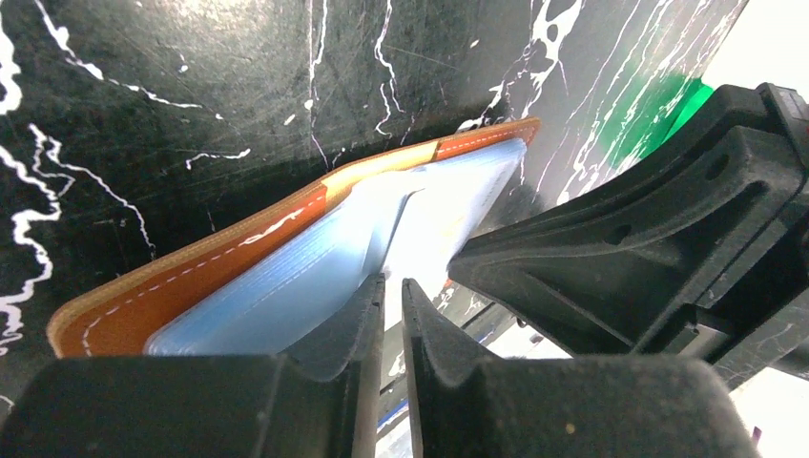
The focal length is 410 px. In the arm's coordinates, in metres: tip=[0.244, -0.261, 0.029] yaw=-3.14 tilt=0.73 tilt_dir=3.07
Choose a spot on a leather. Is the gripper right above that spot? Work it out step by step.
Leather: pixel (105, 323)
Going straight down, the gripper lands at: (387, 278)
Gap right in the picture ≈ -0.069 m
Gap up in the picture ≈ 0.056 m, after correcting for the viewing angle (in raw pixels, the point is below the landing spot)
Picture right, in the arm's axes = (cos(yaw), sin(yaw)) = (cos(-3.14), sin(-3.14)) = (-1.000, -0.002)
Picture up, in the arm's axes = (-sin(yaw), cos(yaw)) = (0.002, -1.000)
Move = gap right × picture right + gap up × picture up = -0.069 × (-1.000, -0.002) + 0.056 × (0.002, -1.000) = (0.069, -0.056) m
Target = tip + move = (0.244, -0.261) + (0.069, -0.056) = (0.313, -0.317) m
Distance to move = √(0.069² + (-0.056)²) = 0.089 m
Lined up (within 0.02 m)? 0.089 ≥ 0.02, so no
